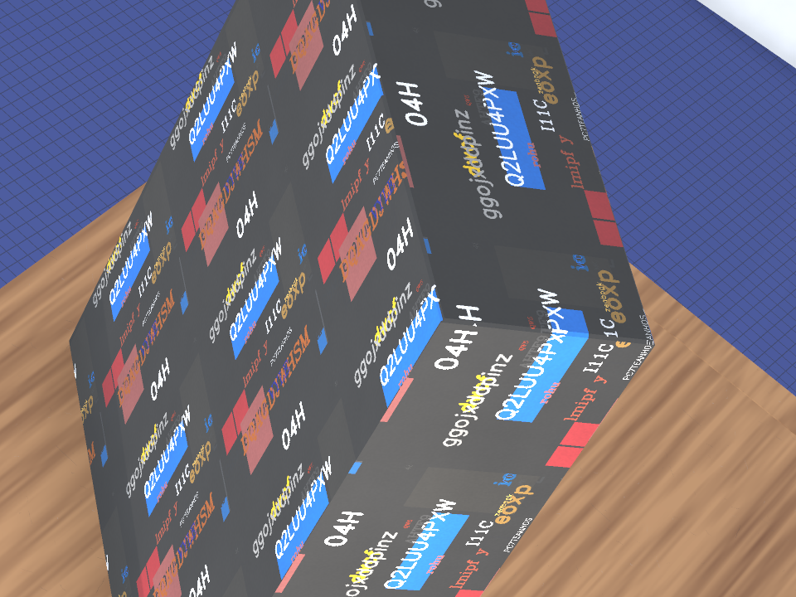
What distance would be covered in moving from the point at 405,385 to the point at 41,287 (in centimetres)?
27.5

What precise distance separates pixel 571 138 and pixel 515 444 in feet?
0.270

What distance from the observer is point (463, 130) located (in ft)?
2.598

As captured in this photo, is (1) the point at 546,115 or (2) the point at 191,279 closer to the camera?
(1) the point at 546,115

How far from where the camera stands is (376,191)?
78.6 centimetres

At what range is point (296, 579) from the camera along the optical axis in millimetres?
817

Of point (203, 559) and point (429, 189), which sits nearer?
point (429, 189)

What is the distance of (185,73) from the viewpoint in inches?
136.19

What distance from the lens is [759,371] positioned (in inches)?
43.97

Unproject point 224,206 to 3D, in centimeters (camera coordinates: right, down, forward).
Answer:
(-5.0, -2.6, 88.2)

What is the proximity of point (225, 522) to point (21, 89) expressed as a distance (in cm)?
252.6

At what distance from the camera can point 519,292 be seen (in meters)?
0.760

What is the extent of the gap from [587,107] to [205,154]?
9.241 ft

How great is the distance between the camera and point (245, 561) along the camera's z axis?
84.1 centimetres

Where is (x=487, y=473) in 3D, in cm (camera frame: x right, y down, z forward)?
(2.3, 4.5, 79.7)

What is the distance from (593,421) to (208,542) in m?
0.135

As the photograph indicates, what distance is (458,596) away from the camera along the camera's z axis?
0.840 metres

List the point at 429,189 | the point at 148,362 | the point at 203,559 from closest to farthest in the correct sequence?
the point at 429,189
the point at 203,559
the point at 148,362

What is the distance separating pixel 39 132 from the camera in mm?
3308

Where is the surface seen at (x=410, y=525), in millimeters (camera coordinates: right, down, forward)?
(3, 59, 808)

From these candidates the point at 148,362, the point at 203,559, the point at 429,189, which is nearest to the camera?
the point at 429,189

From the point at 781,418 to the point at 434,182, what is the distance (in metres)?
0.362

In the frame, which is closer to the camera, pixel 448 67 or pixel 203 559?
pixel 448 67
